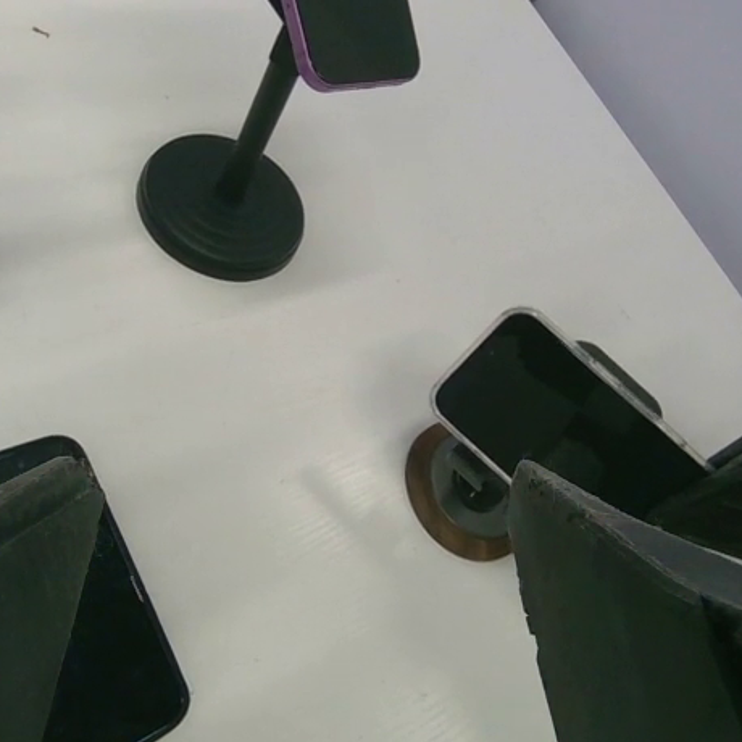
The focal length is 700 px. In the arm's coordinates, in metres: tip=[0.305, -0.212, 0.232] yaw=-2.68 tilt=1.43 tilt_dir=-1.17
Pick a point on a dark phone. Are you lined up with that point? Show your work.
Dark phone: at (118, 705)
Where the gripper would land, going straight down: (132, 647)
Offset right in the image ~ -0.003 m
Offset up in the image ~ -0.025 m
Image right, in the arm's axes = (cos(yaw), sin(yaw)) = (cos(-2.68), sin(-2.68)) = (-0.895, -0.445)
Image up, in the arm's axes = (-sin(yaw), cos(yaw)) = (0.445, -0.895)
Move = offset right * image right + offset up * image up = -0.003 * (-0.895, -0.445) + (-0.025) * (0.445, -0.895) = (-0.008, 0.024) m
New position = tip + move = (0.305, -0.212) + (-0.008, 0.024) = (0.297, -0.188) m
Length of the move = sqrt((-0.008)**2 + 0.024**2) = 0.025 m
Lined up (within 0.02 m)? 0.025 >= 0.02, so no
